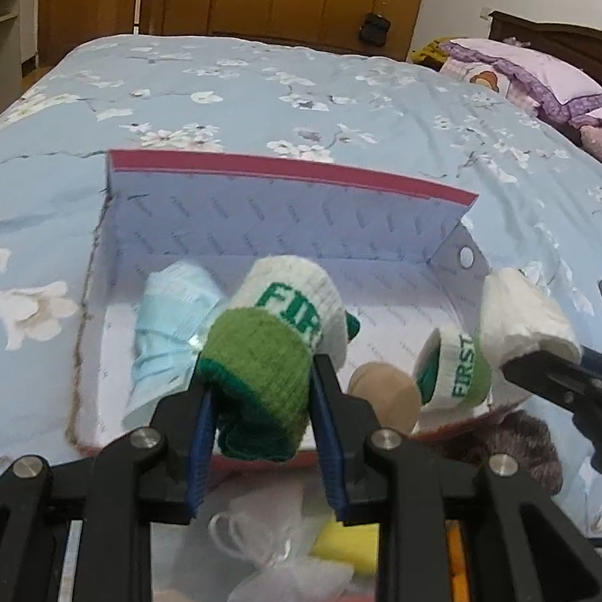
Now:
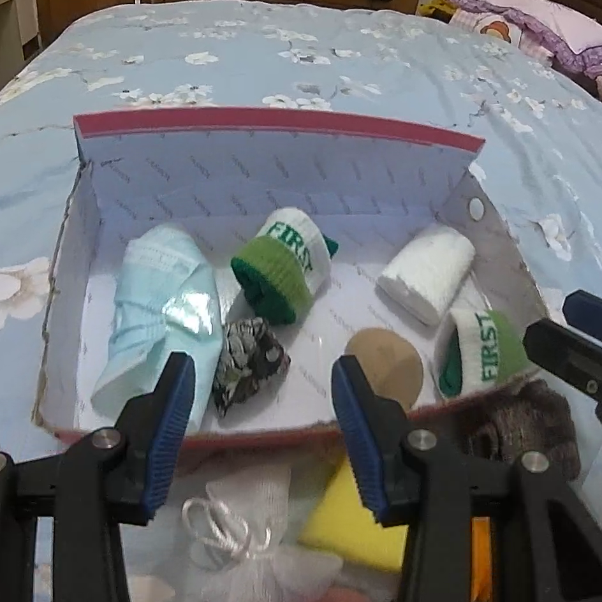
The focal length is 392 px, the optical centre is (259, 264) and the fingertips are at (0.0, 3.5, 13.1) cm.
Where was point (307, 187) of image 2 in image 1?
[314, 233]
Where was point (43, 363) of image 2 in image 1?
[76, 383]
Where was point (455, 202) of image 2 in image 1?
[447, 250]
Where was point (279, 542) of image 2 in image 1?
[296, 553]
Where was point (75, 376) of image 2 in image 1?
[96, 399]
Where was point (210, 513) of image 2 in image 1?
[233, 527]
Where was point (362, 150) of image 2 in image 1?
[367, 201]
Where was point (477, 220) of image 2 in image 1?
[467, 267]
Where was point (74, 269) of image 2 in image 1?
[98, 296]
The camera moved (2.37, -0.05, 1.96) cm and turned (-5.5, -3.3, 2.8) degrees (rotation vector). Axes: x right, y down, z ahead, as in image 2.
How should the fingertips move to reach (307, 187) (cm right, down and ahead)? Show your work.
Match in image 1: (314, 233)
Lens distortion: small
Corrected for the turn = (314, 233) rotated by (5.5, 3.3, -2.8) degrees = (336, 191)
Shift in x = 336 - 307 = 29 px
Pixels from centre = 336 - 259 = 77 px
Depth = (focal length × move right - pixels from centre × move ahead) / shift = (392 × 2.37 - 77 × 1.96) / 29 = (929.04 - 150.92) / 29 = 778.12 / 29 = 26.8 cm
Right of the camera = (x - centre x) × depth / focal length = (307 - 259) × 26.8 / 392 = 3.3 cm
Down from the camera = (y - centre y) × depth / focal length = (187 - 264) × 26.8 / 392 = -5.3 cm
From the fingertips = (right, down, depth) - fingertips = (3.3, -5.3, 26.8) - (0.0, 3.5, 13.1) = (3.3, -8.8, 13.7) cm
Between the fingers? no
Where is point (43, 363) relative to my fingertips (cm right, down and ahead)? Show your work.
Match in image 1: (76, 383)
Lens distortion: too large to triangulate
Estimated depth ≈ 15.3 cm
Right of the camera ≈ -9.7 cm
Down from the camera ≈ 4.5 cm
From the fingertips = (right, down, depth) - fingertips = (-9.7, 4.5, 15.3) - (0.0, 3.5, 13.1) = (-9.7, 1.0, 2.2) cm
Between the fingers? no
